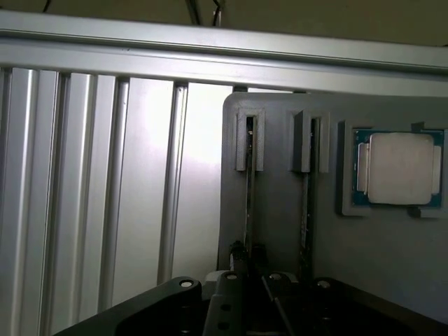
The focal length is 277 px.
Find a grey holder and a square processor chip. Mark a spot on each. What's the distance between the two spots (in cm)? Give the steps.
Grey holder: pixel (280, 237), depth ≈ 17.4 cm
Square processor chip: pixel (396, 168), depth ≈ 15.9 cm
Difference in the image plane ≈ 7.8 cm
Depth difference = 17.4 - 15.9 = 1.5 cm
Total distance = √(difference in the image plane² + depth difference²) = √(7.8² + 1.5²) = 7.9 cm
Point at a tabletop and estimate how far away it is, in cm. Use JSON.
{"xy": [90, 210], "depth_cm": 18.6}
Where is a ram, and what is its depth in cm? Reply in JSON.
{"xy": [249, 195], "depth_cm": 16.5}
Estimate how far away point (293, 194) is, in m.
0.173
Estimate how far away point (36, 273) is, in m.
0.187
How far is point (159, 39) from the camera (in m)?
0.181
